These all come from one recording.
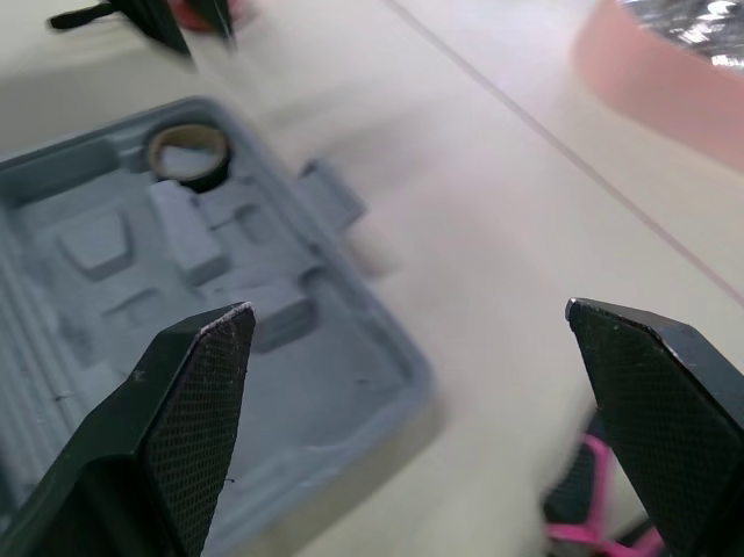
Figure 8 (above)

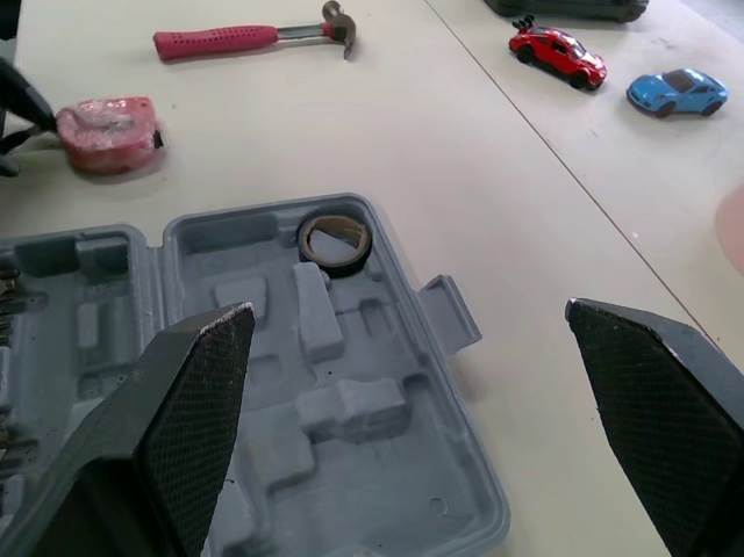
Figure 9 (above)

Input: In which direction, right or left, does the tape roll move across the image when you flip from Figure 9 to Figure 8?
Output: left
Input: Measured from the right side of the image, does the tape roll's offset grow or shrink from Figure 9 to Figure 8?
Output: grow
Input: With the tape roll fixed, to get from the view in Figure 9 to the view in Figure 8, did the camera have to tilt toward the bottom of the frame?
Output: yes
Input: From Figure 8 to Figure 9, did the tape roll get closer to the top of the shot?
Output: no
